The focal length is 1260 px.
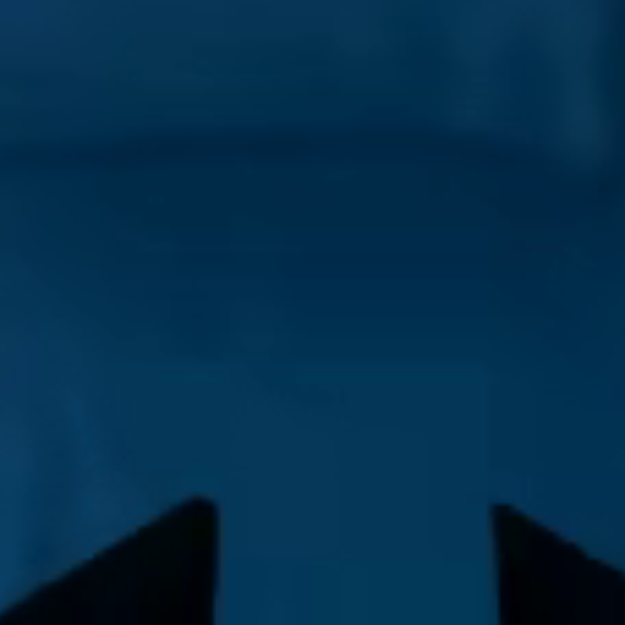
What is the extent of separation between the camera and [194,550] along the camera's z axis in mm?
149

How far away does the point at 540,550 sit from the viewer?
146 mm

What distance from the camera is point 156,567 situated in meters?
0.139

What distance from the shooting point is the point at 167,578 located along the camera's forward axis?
0.138 m
